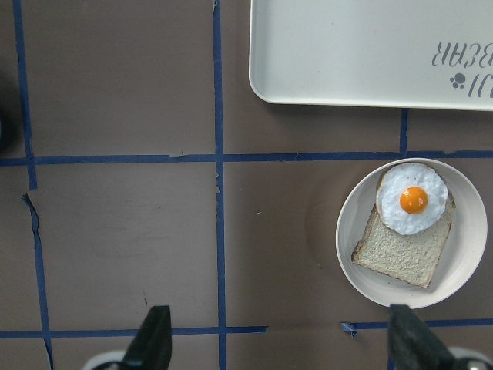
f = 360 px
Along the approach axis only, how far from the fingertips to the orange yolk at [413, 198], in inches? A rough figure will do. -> 11 in
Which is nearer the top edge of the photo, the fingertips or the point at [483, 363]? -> The fingertips
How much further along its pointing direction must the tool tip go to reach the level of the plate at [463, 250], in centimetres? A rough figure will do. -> 31 cm
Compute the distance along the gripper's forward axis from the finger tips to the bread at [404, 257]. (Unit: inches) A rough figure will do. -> 12 in
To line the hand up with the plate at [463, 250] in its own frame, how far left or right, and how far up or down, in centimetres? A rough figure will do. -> 27 cm right; 6 cm down
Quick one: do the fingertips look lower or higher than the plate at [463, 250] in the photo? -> Lower
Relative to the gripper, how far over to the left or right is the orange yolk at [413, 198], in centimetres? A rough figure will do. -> 19 cm right
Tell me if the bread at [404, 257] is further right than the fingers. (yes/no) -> Yes
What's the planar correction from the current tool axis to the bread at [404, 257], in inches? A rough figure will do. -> 7 in right; 3 in down
